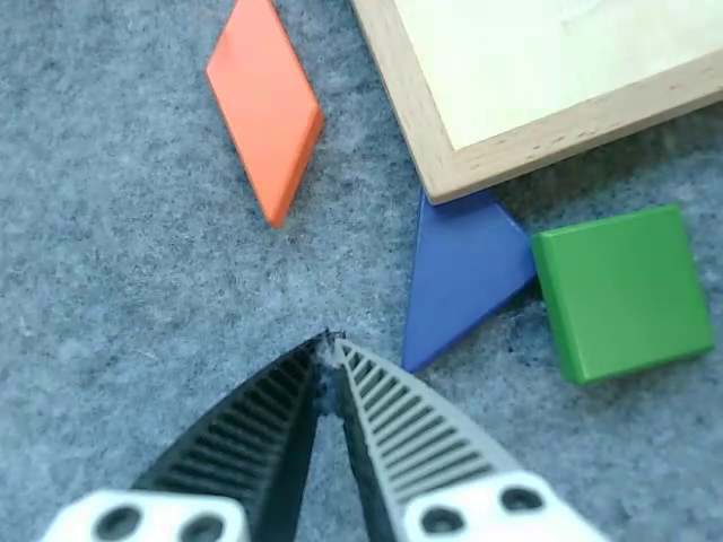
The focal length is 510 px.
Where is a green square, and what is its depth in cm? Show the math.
Location: (620, 291)
Opposite edges: (604, 219), (642, 369)
Apparent span = √((642 - 604)² + (369 - 219)²) = 155 px
True span ≈ 3.3 cm
Distance = focal length · true span / apparent span = 510 · 3.3 / 155 = 10.9 cm
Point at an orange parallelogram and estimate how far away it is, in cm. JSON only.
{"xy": [267, 104], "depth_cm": 13.7}
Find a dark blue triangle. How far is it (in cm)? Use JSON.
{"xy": [464, 272], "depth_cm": 12.5}
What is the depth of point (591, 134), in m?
0.118
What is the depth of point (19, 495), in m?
0.152
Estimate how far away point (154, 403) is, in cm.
14.7
